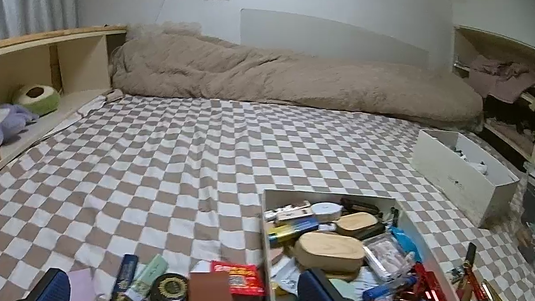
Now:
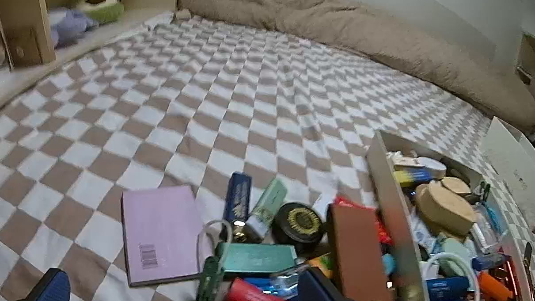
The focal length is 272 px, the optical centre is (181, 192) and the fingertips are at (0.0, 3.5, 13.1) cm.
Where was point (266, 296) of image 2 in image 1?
out of view
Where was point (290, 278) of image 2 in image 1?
out of view
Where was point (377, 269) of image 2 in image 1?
out of view
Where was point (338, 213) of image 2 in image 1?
[193, 281]
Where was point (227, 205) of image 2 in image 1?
[116, 280]
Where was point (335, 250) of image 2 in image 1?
out of view
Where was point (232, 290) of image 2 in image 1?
out of view
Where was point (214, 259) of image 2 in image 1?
out of view
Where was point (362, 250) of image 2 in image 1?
out of view
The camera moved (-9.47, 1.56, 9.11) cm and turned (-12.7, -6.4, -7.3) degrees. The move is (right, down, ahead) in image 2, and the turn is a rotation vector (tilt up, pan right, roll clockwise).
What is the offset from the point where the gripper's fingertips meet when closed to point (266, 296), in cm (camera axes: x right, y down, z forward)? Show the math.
Match in image 1: out of view, so can't triangulate
Depth by eye ≈ 16.9 cm
Right of the camera ≈ 5.8 cm
Down from the camera ≈ 7.1 cm
Offset = (right, down, depth) − fingertips = (5.8, 7.1, 16.9) − (0.0, 3.5, 13.1) = (5.8, 3.6, 3.8) cm
If I closed now, would that point be between the fingertips? no
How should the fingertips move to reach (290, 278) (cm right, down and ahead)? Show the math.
Match in image 1: out of view, so can't triangulate
Depth by eye ≈ 18.3 cm
Right of the camera ≈ 8.1 cm
Down from the camera ≈ 6.4 cm
Offset = (right, down, depth) − fingertips = (8.1, 6.4, 18.3) − (0.0, 3.5, 13.1) = (8.1, 2.9, 5.2) cm
If I closed now, would that point be between the fingertips? no
